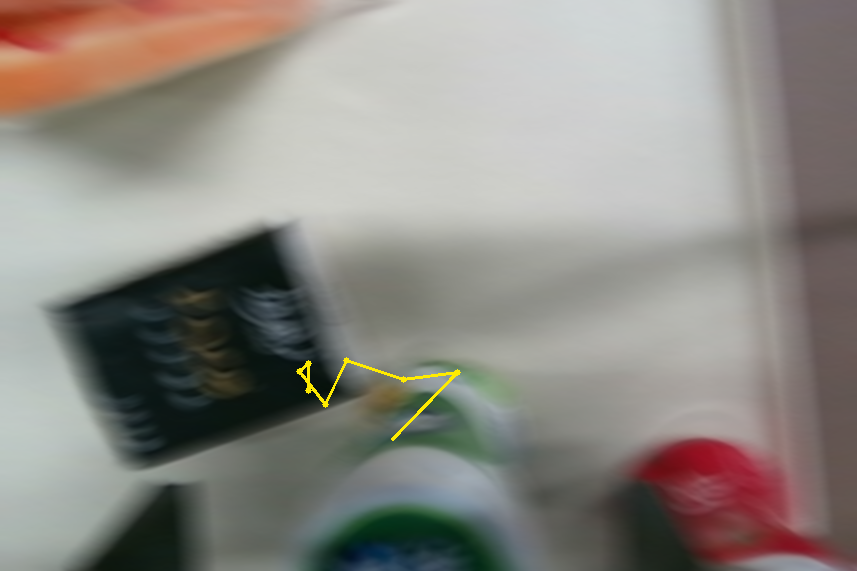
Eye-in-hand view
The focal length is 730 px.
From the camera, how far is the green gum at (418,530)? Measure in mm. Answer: ~147 mm
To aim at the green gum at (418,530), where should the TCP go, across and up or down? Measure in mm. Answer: Right: 1 mm, then down: 5 mm
